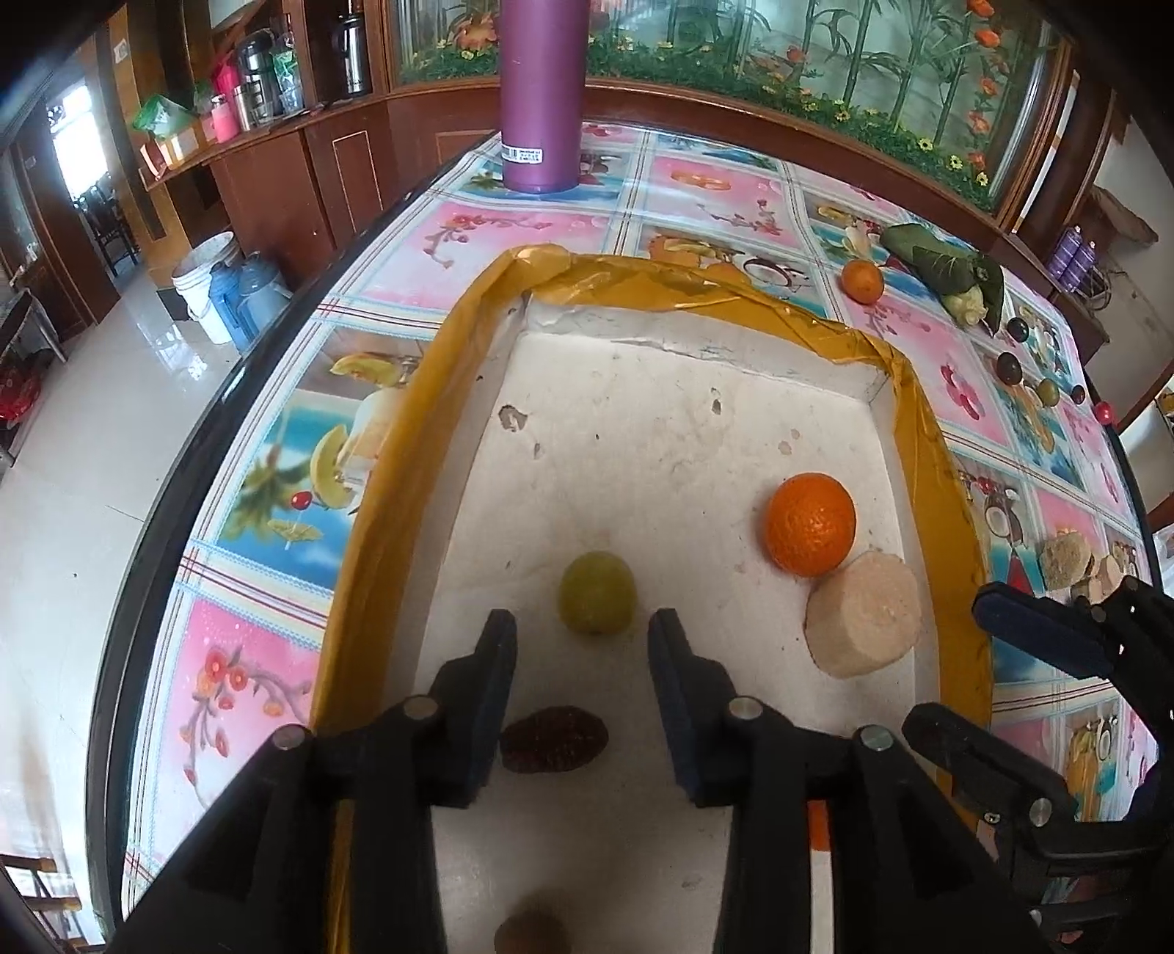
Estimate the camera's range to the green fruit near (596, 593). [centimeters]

about 13.2 centimetres

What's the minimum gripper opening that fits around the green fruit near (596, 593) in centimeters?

about 2.4 centimetres

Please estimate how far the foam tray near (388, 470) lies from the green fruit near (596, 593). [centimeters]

about 6.9 centimetres

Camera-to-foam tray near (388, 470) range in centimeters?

about 10.5 centimetres

